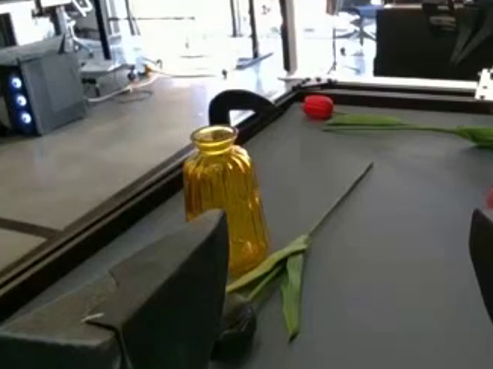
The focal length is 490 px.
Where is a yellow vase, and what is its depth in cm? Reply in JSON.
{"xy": [220, 176], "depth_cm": 35.6}
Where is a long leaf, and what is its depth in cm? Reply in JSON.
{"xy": [291, 286], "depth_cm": 35.9}
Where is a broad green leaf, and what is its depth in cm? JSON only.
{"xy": [297, 247], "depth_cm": 39.7}
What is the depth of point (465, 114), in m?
0.707
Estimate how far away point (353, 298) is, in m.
0.355
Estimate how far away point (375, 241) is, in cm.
42.2
